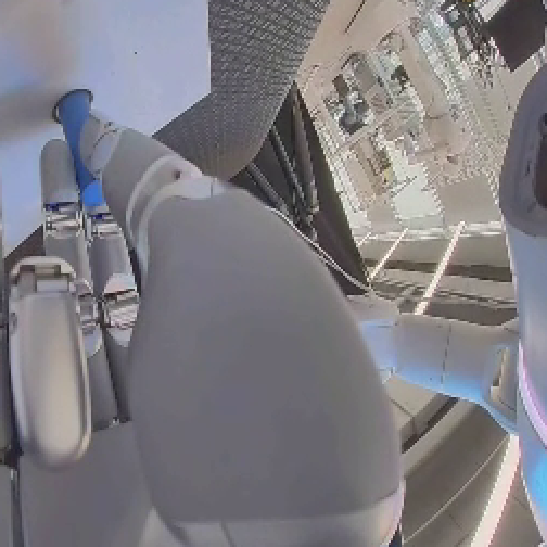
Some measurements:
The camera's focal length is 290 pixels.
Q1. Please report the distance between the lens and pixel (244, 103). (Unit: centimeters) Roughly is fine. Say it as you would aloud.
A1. Twenty-nine centimetres

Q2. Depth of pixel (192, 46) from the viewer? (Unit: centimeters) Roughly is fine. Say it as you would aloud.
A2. Fifteen centimetres

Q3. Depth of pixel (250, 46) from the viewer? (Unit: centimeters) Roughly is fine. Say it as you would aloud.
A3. Twenty centimetres

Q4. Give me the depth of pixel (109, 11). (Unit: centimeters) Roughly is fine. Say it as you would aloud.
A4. Nine centimetres

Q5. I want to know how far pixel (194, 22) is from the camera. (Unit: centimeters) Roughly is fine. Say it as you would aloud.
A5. Thirteen centimetres

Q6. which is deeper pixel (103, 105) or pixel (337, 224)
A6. Pixel (337, 224)

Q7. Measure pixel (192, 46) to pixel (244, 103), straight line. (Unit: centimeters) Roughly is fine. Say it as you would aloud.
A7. Fifteen centimetres

